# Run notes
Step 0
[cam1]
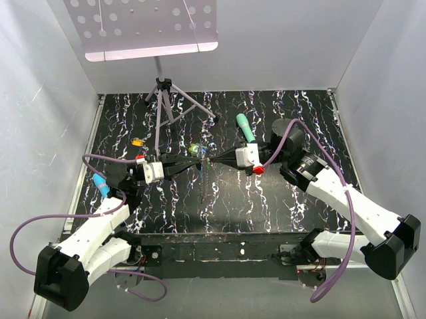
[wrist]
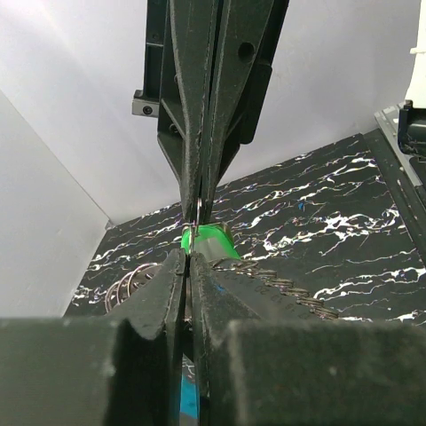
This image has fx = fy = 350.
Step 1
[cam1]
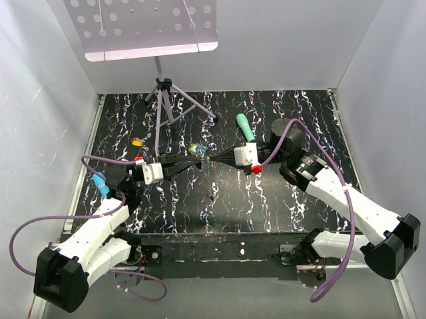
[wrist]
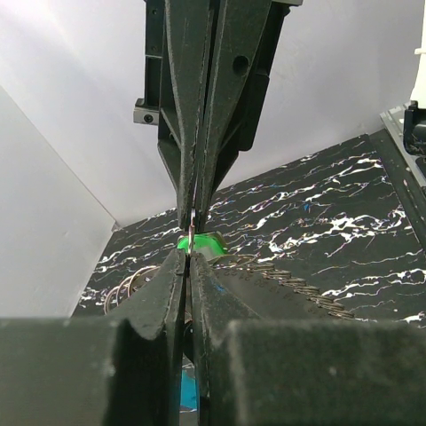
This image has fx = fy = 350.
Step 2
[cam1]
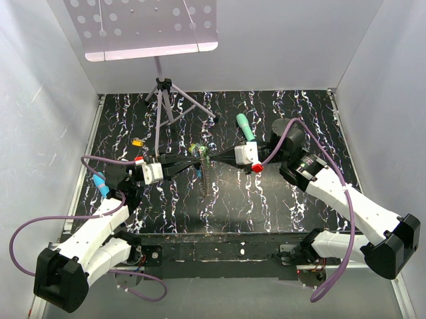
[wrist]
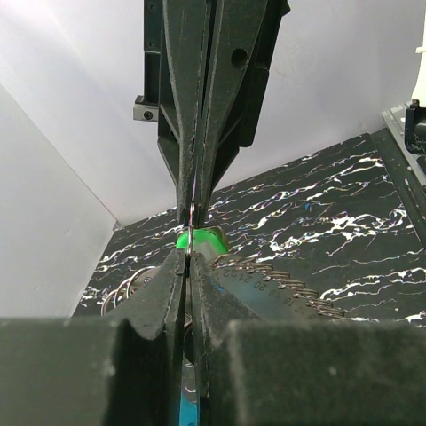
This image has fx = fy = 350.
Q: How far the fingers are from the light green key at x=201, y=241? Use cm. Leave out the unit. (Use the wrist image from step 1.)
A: 1.1
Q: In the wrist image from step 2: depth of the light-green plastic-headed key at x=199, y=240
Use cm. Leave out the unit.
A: 16.0
